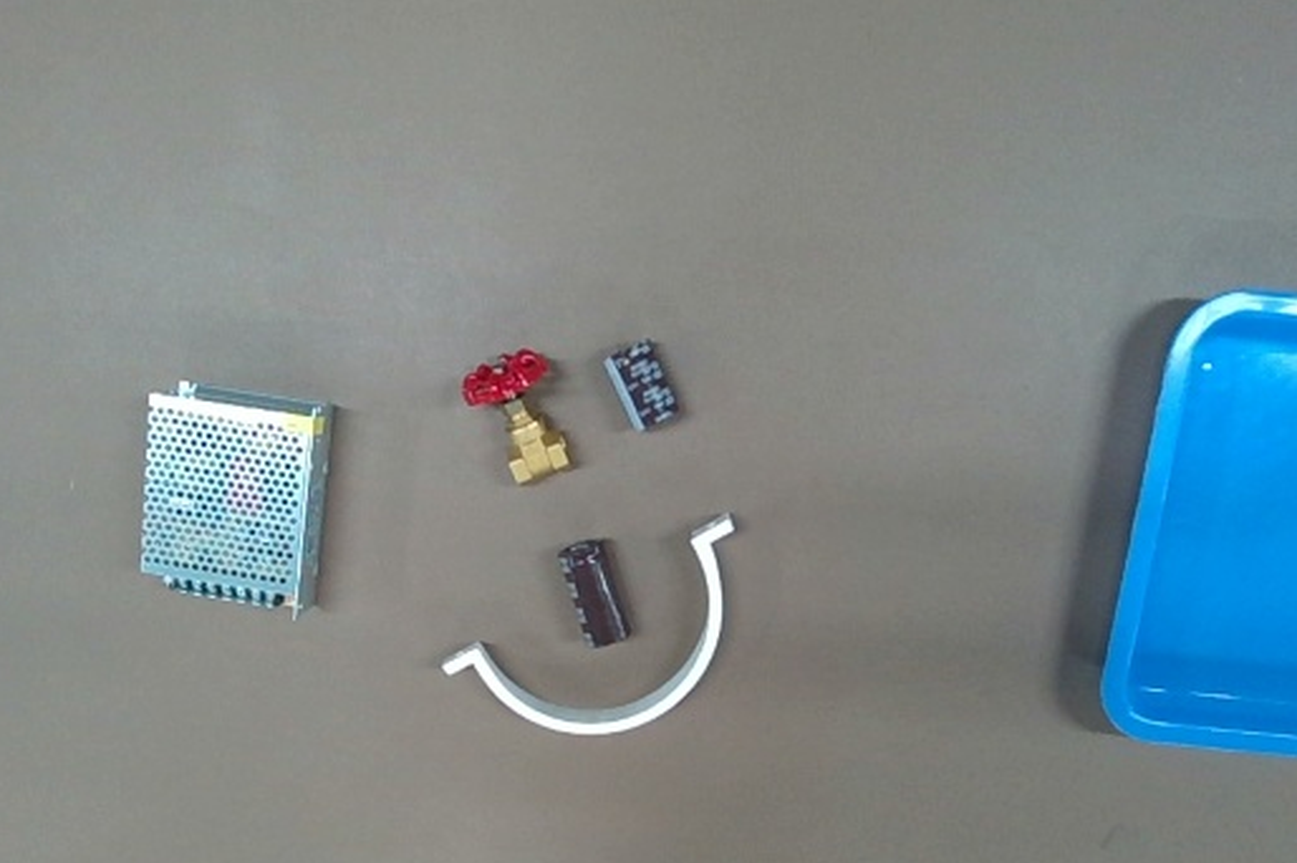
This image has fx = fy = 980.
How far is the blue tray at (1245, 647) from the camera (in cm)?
57.1
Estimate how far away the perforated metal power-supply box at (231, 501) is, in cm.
59.2
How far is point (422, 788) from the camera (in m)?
0.65
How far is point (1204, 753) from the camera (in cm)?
61.7
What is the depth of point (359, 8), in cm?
55.5
